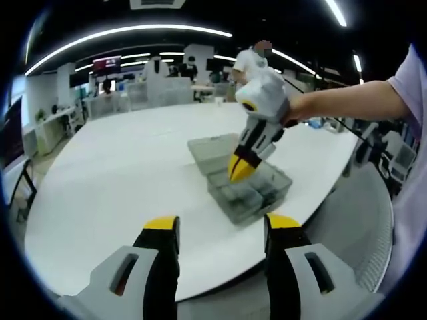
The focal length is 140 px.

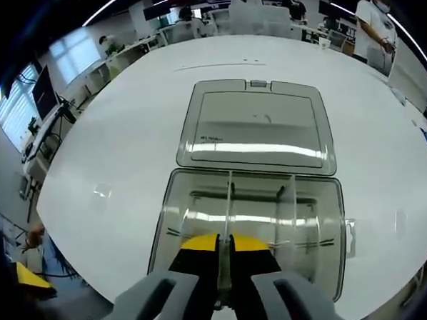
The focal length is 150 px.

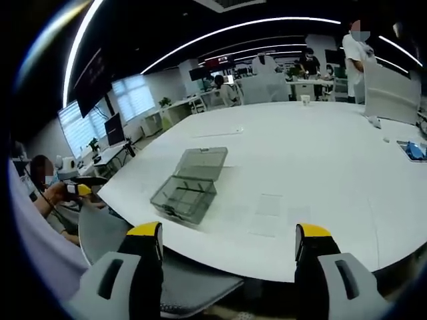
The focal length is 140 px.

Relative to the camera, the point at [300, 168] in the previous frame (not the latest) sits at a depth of 0.4 ft.
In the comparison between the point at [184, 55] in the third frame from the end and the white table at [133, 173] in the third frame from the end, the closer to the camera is the white table at [133, 173] in the third frame from the end.
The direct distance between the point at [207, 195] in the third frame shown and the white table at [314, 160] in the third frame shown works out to 1.1 ft.
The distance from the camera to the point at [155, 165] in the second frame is 0.7 ft.
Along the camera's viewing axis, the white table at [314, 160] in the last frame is 1.2 ft out.
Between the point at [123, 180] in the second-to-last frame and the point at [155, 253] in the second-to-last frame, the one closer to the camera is the point at [155, 253] in the second-to-last frame.
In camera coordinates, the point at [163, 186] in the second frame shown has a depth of 0.6 ft.
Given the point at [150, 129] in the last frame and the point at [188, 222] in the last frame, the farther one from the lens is the point at [150, 129] in the last frame.
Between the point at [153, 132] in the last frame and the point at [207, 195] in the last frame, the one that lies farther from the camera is the point at [153, 132] in the last frame.
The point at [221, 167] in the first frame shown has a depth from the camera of 1.1 ft.
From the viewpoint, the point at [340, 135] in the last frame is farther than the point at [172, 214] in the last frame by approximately 0.4 ft.
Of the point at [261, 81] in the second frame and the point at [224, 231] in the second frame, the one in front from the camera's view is the point at [224, 231] in the second frame.
